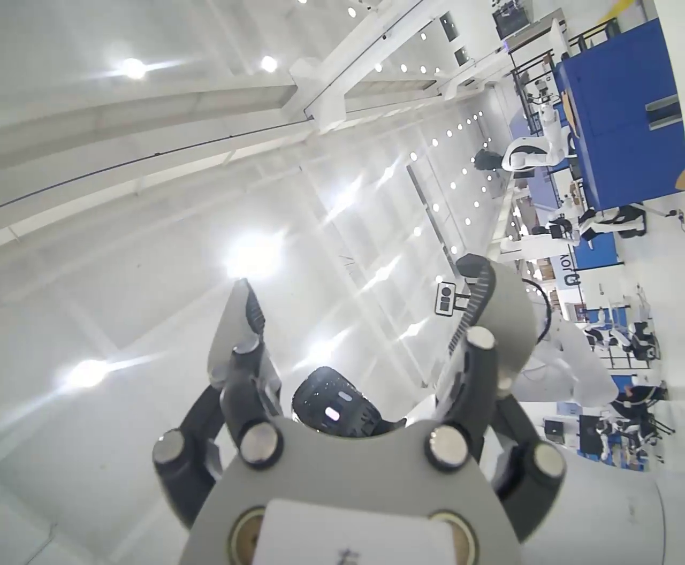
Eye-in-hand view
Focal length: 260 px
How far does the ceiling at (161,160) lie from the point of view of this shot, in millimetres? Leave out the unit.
3314
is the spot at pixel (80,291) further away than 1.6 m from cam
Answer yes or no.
Yes
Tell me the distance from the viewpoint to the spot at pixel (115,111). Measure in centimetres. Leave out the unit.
276.1
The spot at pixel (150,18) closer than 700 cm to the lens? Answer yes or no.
Yes
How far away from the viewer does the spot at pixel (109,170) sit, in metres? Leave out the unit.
2.978
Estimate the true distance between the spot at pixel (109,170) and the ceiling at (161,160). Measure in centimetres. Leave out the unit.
62.4
